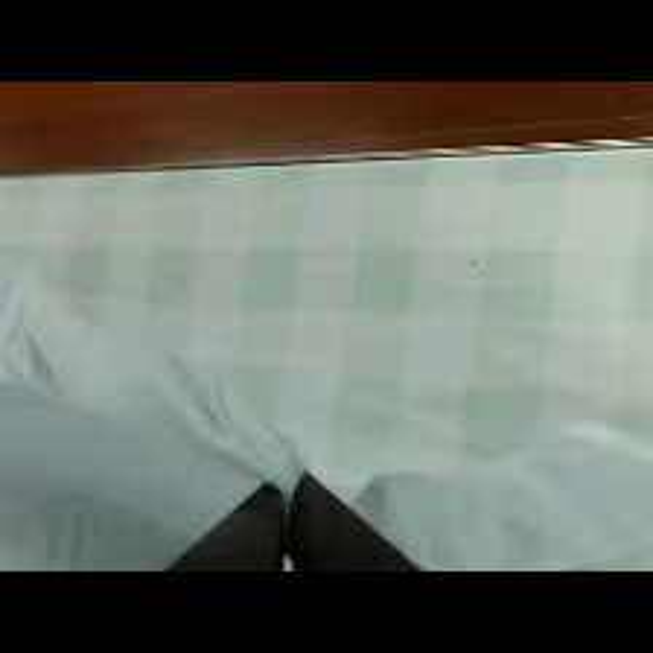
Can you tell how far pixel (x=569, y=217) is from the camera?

It's about 367 millimetres away.

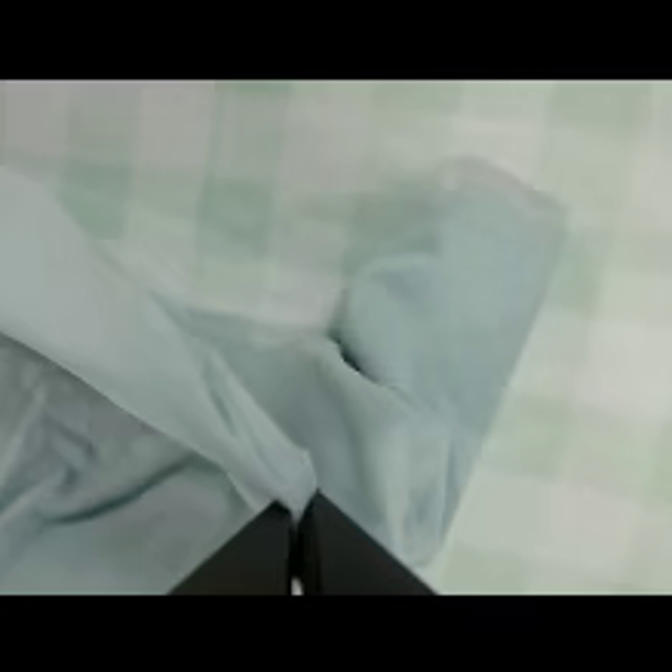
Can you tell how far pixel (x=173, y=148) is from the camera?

It's about 355 millimetres away.

